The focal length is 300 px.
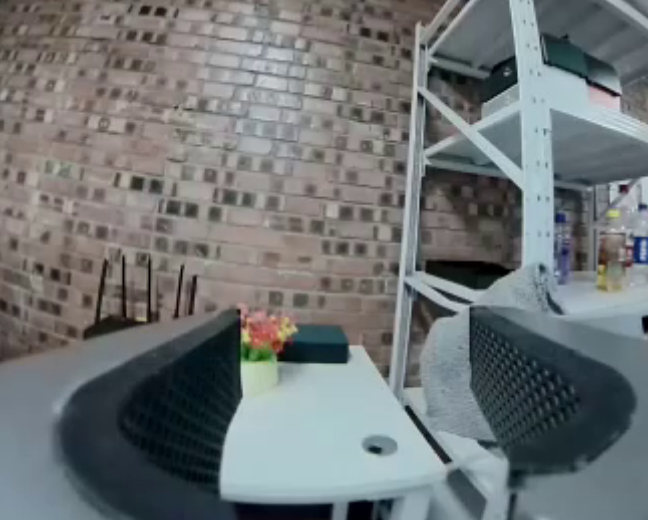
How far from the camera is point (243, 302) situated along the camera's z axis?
1.01 m

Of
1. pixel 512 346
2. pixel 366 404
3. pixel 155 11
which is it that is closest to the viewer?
pixel 512 346

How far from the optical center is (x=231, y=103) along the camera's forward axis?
3.062 ft

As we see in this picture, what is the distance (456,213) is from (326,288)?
54.8cm

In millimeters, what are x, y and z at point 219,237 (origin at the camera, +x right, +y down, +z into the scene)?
(-338, -62, 981)

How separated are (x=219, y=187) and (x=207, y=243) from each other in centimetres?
18.6

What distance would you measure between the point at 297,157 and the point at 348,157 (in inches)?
6.87

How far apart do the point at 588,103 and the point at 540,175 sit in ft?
0.95

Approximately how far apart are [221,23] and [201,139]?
0.47 m

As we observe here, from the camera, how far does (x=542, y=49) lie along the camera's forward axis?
424 mm

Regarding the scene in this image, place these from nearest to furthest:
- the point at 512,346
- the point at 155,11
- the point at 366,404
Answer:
1. the point at 512,346
2. the point at 366,404
3. the point at 155,11

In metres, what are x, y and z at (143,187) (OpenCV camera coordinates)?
(-0.608, -0.208, 0.935)

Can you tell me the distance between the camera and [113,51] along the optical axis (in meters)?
0.85

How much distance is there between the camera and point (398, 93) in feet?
3.25

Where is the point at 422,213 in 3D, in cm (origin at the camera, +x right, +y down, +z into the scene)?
(35.2, -15.6, 104.5)

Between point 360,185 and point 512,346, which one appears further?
point 360,185

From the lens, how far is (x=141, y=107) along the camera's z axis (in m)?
0.90

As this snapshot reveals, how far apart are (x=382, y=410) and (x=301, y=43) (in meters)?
1.18

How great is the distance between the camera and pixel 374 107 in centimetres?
98.6

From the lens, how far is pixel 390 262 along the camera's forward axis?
1.05 metres

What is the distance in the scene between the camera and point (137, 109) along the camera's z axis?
898 millimetres

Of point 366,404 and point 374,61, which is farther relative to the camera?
point 374,61
